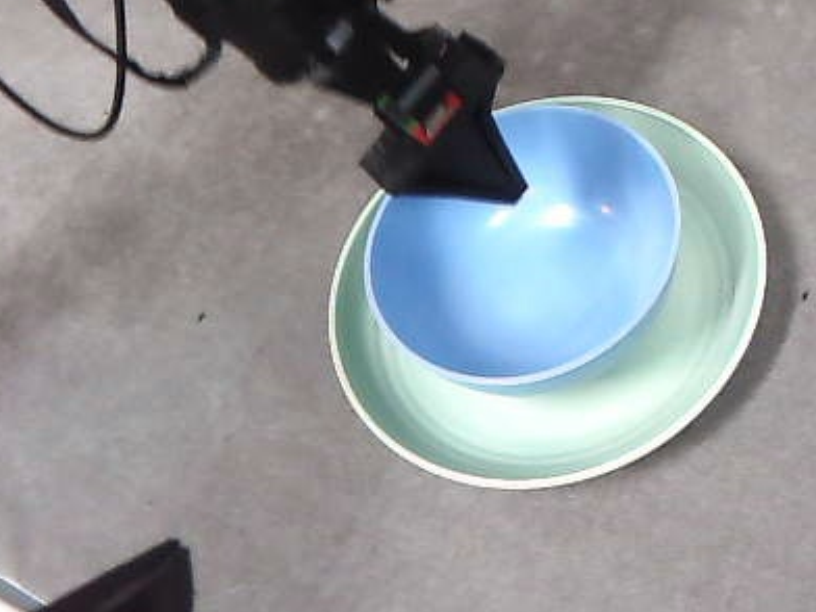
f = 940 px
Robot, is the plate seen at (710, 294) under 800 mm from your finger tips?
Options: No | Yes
Yes
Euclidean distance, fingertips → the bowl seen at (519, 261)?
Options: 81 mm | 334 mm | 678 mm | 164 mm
334 mm
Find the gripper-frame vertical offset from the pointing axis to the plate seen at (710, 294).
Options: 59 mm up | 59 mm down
59 mm down
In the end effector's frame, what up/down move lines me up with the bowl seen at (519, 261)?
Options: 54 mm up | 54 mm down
54 mm down
